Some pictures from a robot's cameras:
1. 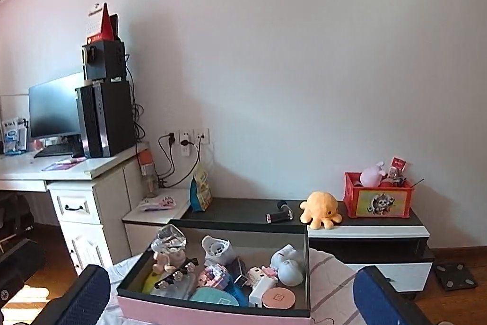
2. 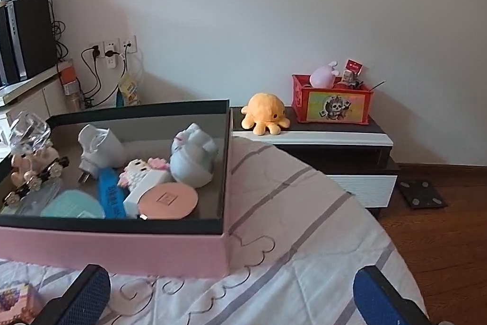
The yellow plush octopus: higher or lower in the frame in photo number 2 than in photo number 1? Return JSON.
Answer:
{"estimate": "higher"}
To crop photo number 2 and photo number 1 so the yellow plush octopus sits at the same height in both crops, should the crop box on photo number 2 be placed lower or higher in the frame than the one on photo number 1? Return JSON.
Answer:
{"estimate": "higher"}
